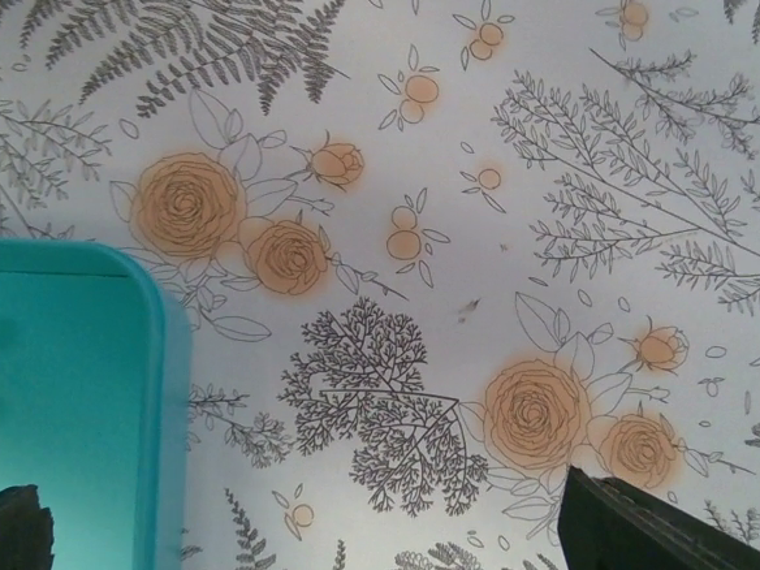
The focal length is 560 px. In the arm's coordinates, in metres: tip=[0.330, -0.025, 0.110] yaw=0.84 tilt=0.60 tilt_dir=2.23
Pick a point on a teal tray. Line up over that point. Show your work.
Teal tray: pixel (60, 397)
Spot straight below the gripper: (286, 457)
Offset right in the image ≈ -0.077 m
Offset up in the image ≈ 0.021 m
Image right, in the arm's axes = (cos(yaw), sin(yaw)) = (cos(0.84), sin(0.84)) = (0.667, 0.745)
Image up, in the arm's axes = (-sin(yaw), cos(yaw)) = (-0.745, 0.667)
Move = offset right × image right + offset up × image up = -0.077 × (0.667, 0.745) + 0.021 × (-0.745, 0.667) = (-0.067, -0.043) m
New position = tip + move = (0.330, -0.025) + (-0.067, -0.043) = (0.263, -0.068) m
Length of the move = √((-0.067)² + (-0.043)²) = 0.080 m
Lined up to begin with (within 0.02 m)? 0.080 ≥ 0.02, so no
